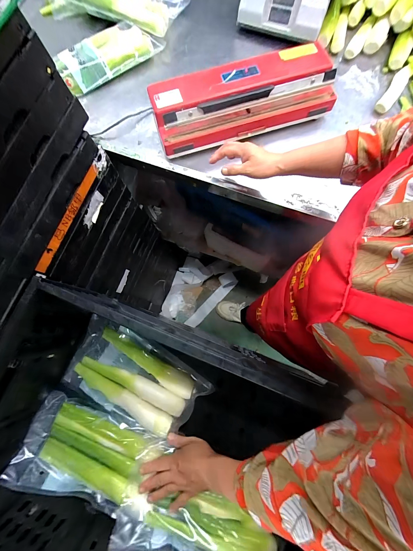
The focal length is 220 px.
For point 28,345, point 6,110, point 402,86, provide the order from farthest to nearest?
point 402,86, point 28,345, point 6,110

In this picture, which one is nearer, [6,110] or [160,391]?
[6,110]

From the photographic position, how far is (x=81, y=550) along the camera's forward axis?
0.37 m

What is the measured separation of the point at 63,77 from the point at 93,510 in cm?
99.2

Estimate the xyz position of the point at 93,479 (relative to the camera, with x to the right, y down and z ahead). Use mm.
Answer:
(-227, 412, 452)

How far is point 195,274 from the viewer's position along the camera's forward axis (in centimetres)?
125.9

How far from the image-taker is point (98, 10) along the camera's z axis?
638mm

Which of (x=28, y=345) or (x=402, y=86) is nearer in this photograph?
(x=28, y=345)

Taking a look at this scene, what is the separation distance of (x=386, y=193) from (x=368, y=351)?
0.584 ft

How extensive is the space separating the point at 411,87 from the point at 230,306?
0.97 meters

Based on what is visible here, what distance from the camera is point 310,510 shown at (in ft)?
0.80

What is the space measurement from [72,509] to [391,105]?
3.765 feet

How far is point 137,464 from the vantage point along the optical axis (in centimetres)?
45.2

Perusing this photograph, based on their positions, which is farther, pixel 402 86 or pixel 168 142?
pixel 402 86

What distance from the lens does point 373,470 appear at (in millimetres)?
192

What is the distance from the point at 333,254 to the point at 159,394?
440 millimetres

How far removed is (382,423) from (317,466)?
11.3cm

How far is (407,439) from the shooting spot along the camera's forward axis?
0.17 meters

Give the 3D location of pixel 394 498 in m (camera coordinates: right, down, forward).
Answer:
(0.143, 0.169, 0.170)

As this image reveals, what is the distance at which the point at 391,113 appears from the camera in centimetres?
58.5

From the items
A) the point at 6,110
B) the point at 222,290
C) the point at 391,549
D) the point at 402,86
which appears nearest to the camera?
the point at 391,549

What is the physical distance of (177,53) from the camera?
641 mm

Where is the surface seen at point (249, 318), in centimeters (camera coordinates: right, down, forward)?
(16.3, 16.1, 84.0)
